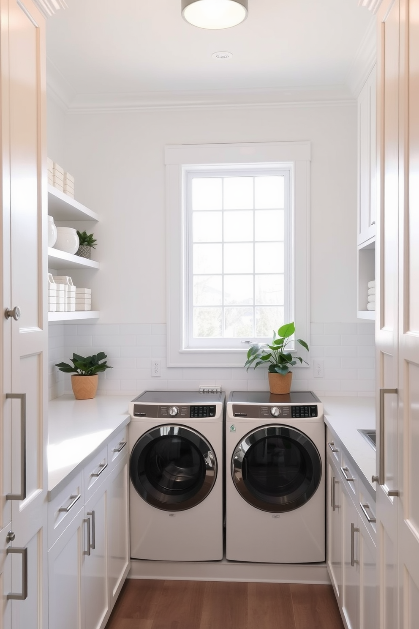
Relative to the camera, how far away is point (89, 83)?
3084 mm

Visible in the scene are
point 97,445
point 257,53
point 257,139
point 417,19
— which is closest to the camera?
point 417,19

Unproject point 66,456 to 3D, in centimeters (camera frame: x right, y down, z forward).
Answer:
(-57, 56, 195)

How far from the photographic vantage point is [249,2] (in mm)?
2271

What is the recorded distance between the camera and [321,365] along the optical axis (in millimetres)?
3248

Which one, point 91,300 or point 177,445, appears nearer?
point 177,445

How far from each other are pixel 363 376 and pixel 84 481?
1.96 m

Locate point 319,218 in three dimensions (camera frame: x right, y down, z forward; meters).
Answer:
(0.73, -0.63, 3.24)

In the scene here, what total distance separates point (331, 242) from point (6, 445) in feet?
8.29

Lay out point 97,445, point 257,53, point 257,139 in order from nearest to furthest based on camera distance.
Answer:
point 97,445, point 257,53, point 257,139

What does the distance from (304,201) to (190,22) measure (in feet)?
4.40

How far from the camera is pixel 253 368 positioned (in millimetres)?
3270

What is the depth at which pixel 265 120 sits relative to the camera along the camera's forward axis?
3.26m

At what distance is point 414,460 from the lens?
119 centimetres

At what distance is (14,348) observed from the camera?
4.23ft

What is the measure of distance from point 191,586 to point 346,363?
1.64 meters

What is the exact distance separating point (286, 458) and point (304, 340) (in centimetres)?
82

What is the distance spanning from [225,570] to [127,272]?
6.37ft

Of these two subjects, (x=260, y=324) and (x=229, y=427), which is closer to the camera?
(x=229, y=427)

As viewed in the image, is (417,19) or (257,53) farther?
(257,53)

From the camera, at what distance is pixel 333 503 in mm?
2535

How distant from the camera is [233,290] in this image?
11.3 ft

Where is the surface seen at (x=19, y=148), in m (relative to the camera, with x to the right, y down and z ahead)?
(-0.52, -0.45, 1.34)
